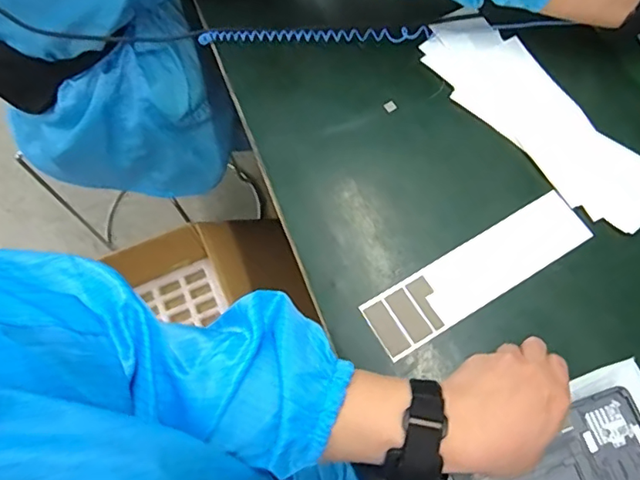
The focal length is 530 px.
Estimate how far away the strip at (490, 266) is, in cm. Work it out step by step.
Opposite edges: (375, 336), (575, 211)
Actual span ~ 21.2 cm
Span in the image = sqrt((575 - 375)**2 + (336 - 211)**2) = 236 px
Depth = focal length * actual span / span in the image = 530 * 21.2 / 236 = 47.6 cm
